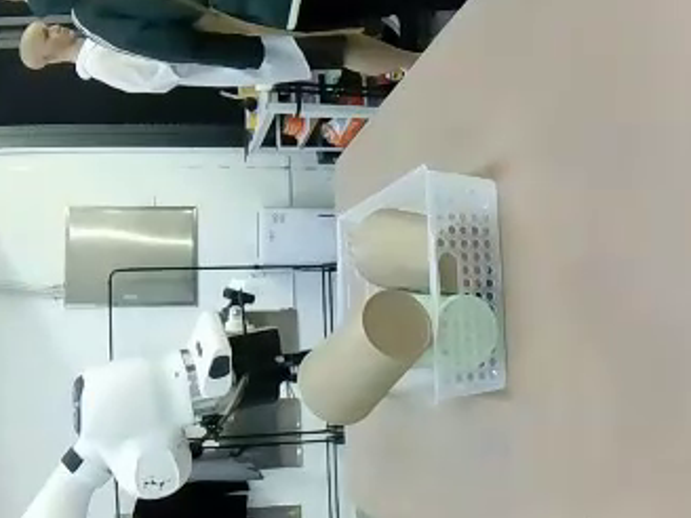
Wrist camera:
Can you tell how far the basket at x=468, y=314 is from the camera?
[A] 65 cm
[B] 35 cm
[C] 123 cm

[A]

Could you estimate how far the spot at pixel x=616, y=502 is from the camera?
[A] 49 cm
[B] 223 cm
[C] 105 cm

[A]

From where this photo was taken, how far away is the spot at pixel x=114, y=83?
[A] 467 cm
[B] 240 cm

[B]

